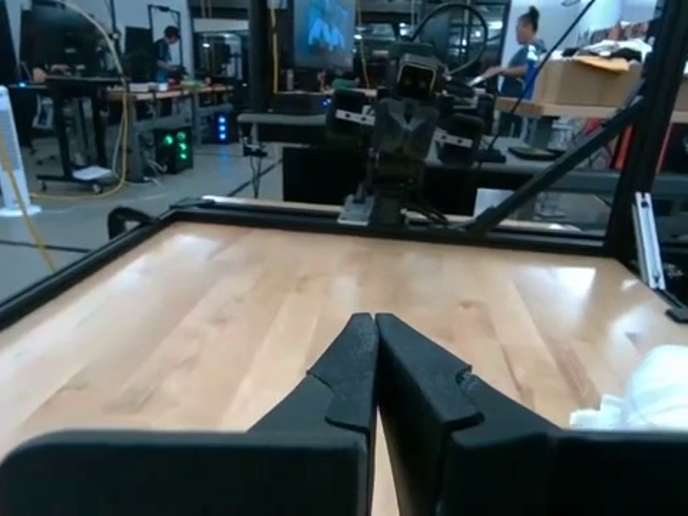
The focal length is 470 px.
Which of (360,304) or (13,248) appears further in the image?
(13,248)

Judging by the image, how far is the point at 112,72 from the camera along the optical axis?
4281mm

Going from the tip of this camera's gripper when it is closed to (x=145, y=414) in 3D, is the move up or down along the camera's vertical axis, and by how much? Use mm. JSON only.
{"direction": "down", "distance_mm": 103}

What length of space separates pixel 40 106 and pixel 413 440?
17.354 ft

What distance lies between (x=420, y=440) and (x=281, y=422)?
0.024 meters

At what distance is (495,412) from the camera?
63mm

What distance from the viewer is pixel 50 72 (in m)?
3.955

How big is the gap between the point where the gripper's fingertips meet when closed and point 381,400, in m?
0.017

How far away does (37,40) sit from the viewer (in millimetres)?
3846

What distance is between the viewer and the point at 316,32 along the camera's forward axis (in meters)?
1.149

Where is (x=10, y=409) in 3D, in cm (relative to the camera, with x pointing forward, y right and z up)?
(35.7, -26.5, -12.0)

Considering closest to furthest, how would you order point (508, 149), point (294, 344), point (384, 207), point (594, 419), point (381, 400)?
point (381, 400), point (594, 419), point (294, 344), point (384, 207), point (508, 149)

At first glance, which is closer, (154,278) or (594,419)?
(594,419)

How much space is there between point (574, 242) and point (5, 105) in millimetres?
4203

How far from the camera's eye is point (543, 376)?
43.2 cm

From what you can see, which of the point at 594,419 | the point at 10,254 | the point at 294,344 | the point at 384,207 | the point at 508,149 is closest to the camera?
the point at 594,419

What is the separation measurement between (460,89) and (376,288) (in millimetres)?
283

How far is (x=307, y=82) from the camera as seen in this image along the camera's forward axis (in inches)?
46.53

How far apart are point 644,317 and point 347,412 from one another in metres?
0.612

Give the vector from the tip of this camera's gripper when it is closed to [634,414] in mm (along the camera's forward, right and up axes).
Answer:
(179, 172, -77)

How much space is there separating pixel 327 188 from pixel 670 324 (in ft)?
3.838

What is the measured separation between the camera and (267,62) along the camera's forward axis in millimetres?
1198

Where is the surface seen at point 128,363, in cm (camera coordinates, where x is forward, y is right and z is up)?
(42.3, -20.0, -9.8)

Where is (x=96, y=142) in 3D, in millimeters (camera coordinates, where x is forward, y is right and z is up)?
(4384, -2374, 1108)

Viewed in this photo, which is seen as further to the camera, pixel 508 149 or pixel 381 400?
pixel 508 149

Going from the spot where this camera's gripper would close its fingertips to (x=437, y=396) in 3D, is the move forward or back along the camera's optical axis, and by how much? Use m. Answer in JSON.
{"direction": "back", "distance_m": 0.042}

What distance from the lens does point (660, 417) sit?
10.74 inches
